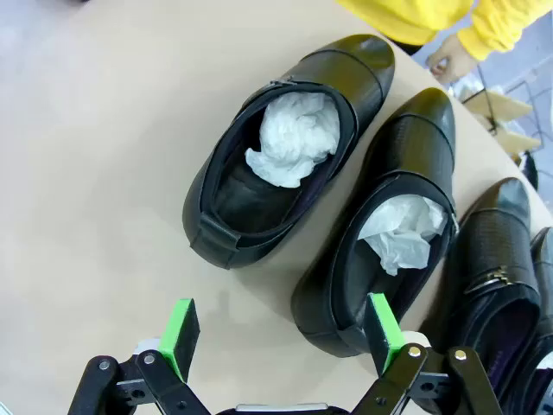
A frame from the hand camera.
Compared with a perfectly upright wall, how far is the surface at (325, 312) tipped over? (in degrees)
17 deg

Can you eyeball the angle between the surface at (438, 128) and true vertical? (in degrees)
72 deg

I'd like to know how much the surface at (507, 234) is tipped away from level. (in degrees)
37 deg

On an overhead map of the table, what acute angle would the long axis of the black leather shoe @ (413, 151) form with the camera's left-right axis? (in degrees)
57 deg

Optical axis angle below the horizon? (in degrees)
77 deg

